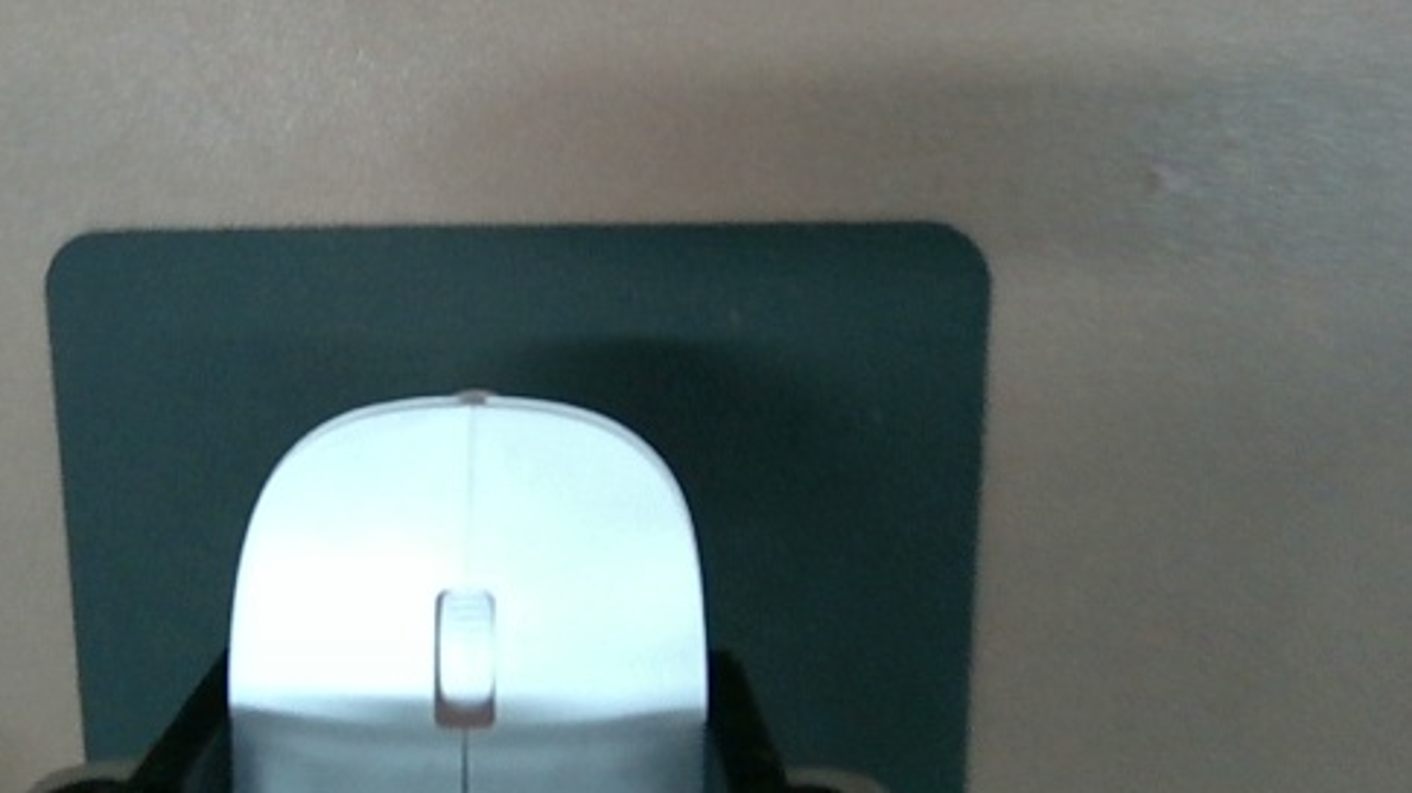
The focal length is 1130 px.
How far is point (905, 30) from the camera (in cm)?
18.5
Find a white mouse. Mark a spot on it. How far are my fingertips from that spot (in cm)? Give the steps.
Where the fingertips would meet: at (478, 743), depth ≈ 16.4 cm
White mouse: at (471, 639), depth ≈ 13.1 cm
Ahead = object depth − fingertip depth = 13.1 − 16.4 = -3.3 cm
Right of the fingertips ≈ 0.1 cm
Down from the fingertips ≈ -2.5 cm
Total distance = √(ahead² + right² + down²) = √((-3.3)² + 0.1² + (-2.5)²) = 4.1 cm
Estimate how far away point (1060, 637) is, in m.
0.199
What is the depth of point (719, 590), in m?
0.201
